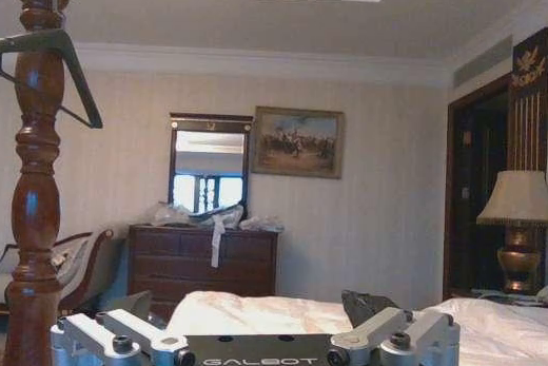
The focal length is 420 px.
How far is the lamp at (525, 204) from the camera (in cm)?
243.3
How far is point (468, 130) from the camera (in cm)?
366.5
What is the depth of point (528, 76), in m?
2.751
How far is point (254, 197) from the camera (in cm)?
378.7
